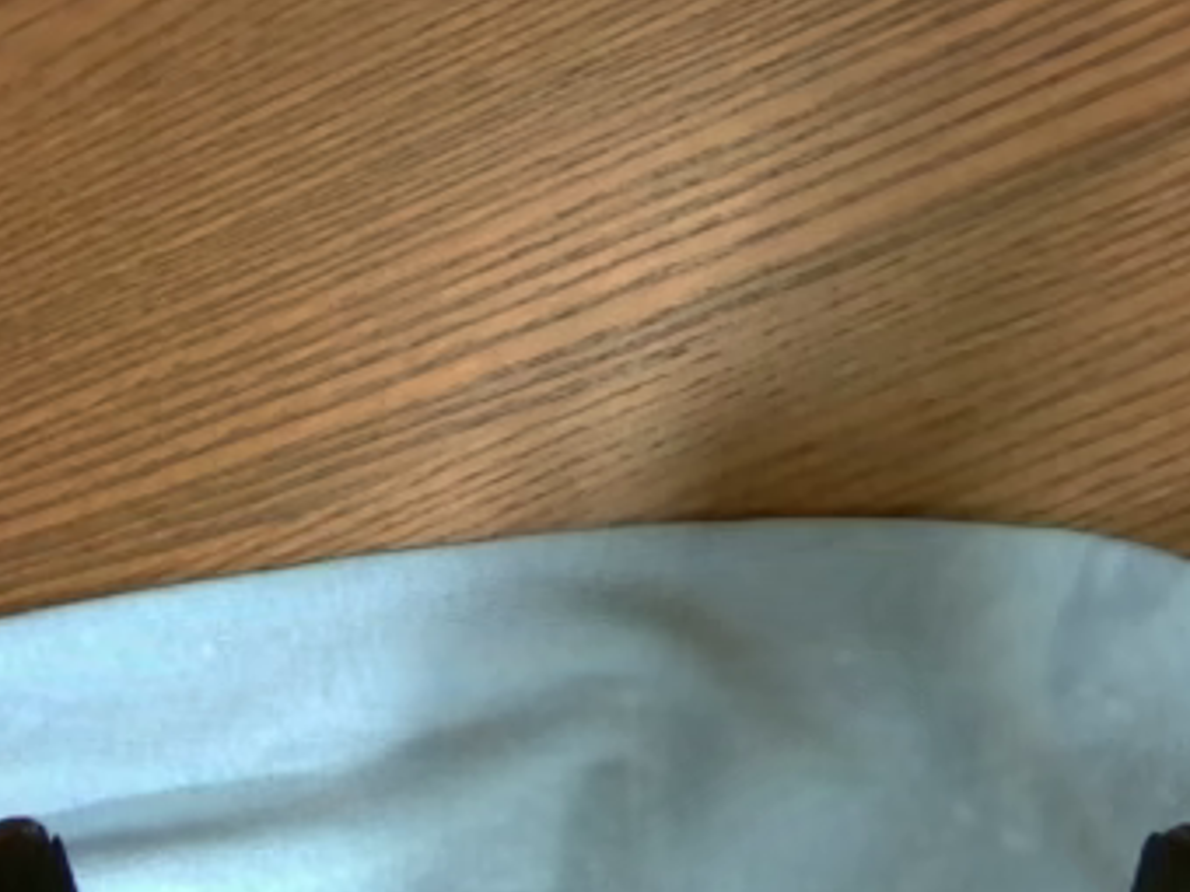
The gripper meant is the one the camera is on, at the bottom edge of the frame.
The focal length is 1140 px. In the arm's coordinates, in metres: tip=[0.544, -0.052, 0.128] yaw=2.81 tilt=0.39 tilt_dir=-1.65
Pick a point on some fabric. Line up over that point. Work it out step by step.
Fabric: at (628, 809)
Where the gripper would land: (668, 610)
Offset right in the image ≈ -0.008 m
Offset up in the image ≈ -0.040 m
Image right, in the arm's axes = (cos(yaw), sin(yaw)) = (cos(2.81), sin(2.81)) = (-0.946, 0.326)
Image up, in the arm's axes = (-sin(yaw), cos(yaw)) = (-0.326, -0.946)
Move = offset right * image right + offset up * image up = -0.008 * (-0.946, 0.326) + (-0.040) * (-0.326, -0.946) = (0.021, 0.035) m
Goal = tip + move = (0.544, -0.052) + (0.021, 0.035) = (0.565, -0.017) m
Distance to move = sqrt(0.021^2 + 0.035^2) = 0.041 m
Already lined up (within 0.02 m)? 0.041 >= 0.02, so no
